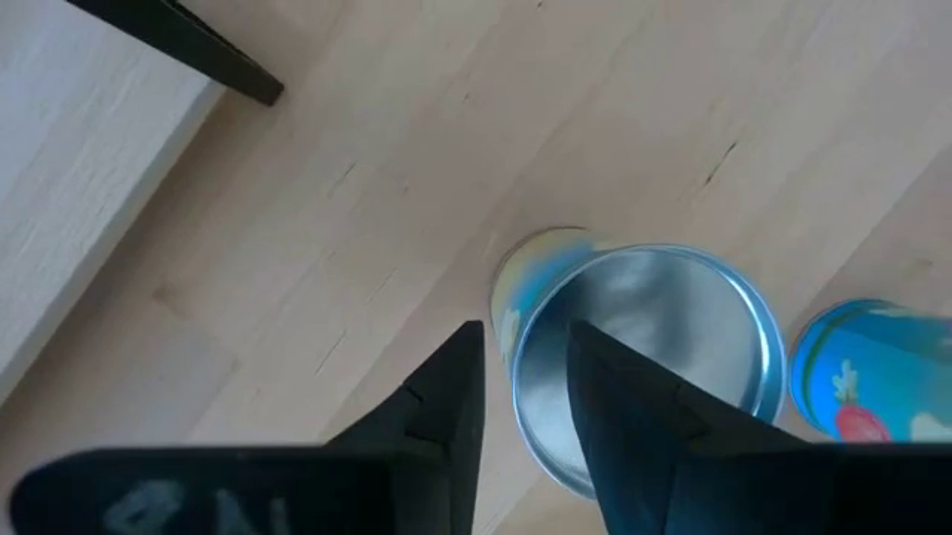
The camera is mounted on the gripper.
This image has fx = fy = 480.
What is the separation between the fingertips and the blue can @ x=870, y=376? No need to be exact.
About 6 inches straight-line.

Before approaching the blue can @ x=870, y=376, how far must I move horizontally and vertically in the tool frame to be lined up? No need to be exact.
Move 6 inches to the right and 2 inches down.

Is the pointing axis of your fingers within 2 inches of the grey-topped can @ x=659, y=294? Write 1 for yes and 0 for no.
1

